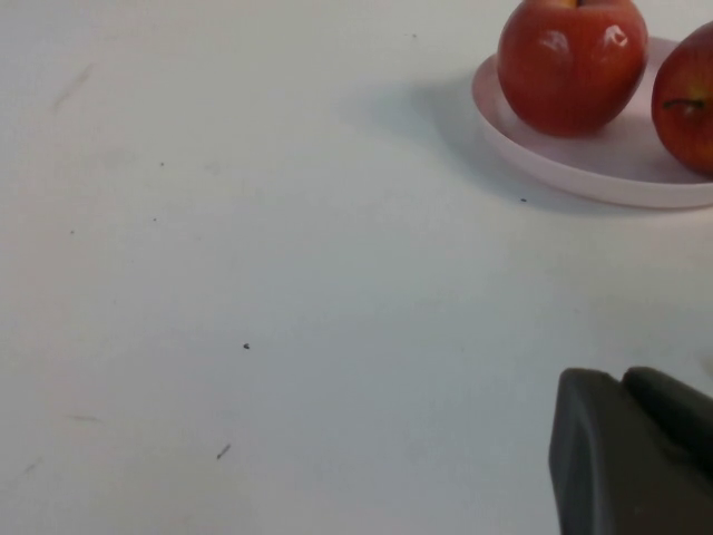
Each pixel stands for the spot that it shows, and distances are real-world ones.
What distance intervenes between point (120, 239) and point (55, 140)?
0.119m

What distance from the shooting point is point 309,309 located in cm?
29.8

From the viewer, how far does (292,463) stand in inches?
9.45

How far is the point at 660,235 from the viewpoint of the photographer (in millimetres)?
326

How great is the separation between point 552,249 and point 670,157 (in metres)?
0.108

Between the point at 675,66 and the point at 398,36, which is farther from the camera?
the point at 398,36

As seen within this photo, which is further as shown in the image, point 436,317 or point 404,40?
point 404,40

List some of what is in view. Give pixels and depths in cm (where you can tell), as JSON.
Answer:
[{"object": "pink plate", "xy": [557, 162]}, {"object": "apples", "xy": [570, 61], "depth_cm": 34.8}]

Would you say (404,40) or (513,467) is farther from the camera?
(404,40)

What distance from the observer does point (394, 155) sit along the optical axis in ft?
1.282

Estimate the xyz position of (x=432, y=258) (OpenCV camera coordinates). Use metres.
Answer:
(0.039, -0.009, 0.321)

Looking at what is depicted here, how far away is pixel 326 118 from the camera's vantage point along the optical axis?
42.5 centimetres

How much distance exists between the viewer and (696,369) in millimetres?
265

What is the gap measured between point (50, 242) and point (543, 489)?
259 mm

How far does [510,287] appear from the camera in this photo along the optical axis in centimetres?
30.4

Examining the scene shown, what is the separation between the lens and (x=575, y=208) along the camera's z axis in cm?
34.5

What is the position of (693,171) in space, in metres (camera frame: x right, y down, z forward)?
(0.177, -0.055, 0.352)

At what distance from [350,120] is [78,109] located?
18.0 cm
